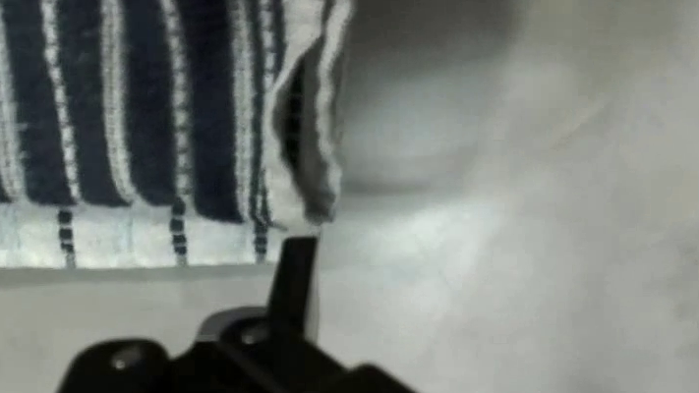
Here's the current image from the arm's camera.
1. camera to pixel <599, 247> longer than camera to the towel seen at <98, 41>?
yep
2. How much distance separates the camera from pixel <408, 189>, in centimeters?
25.8 cm
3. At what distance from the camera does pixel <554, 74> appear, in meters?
0.243 m
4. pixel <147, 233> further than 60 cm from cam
nope
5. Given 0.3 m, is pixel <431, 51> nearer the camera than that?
yep
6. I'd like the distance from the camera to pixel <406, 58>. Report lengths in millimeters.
244 mm
